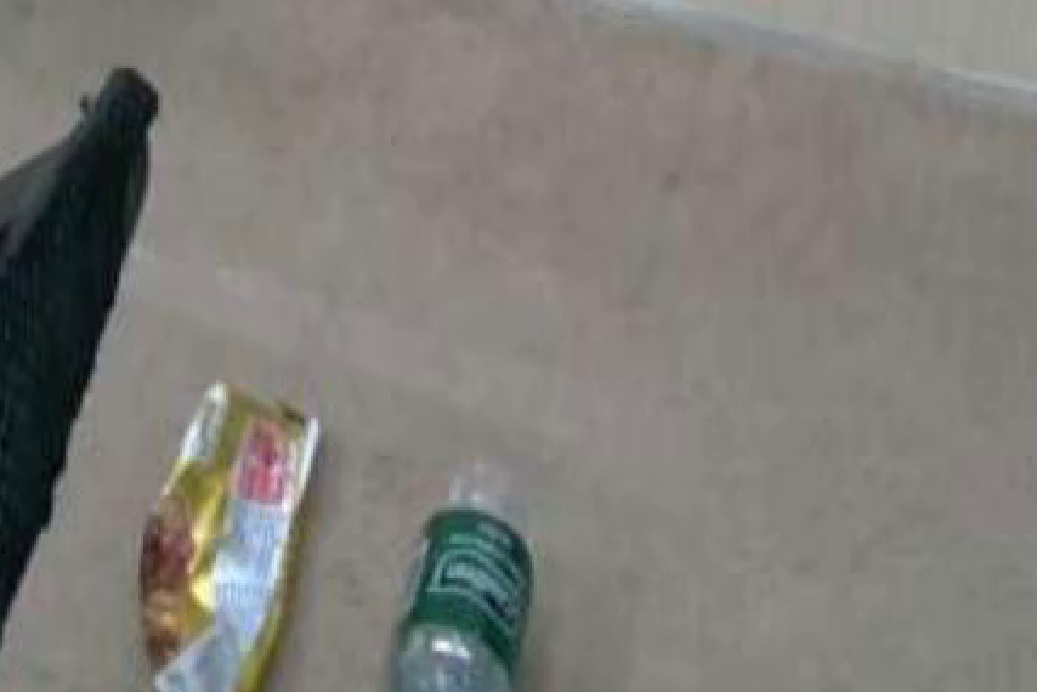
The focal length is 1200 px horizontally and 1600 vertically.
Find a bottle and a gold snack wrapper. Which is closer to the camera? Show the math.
Bottle: pixel (472, 574), depth ≈ 54.0 cm
Gold snack wrapper: pixel (222, 532), depth ≈ 61.0 cm
Comparison: 54.0 < 61.0
Answer: bottle
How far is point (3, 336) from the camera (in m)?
0.10
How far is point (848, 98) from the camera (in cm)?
103.0
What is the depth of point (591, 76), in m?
1.01
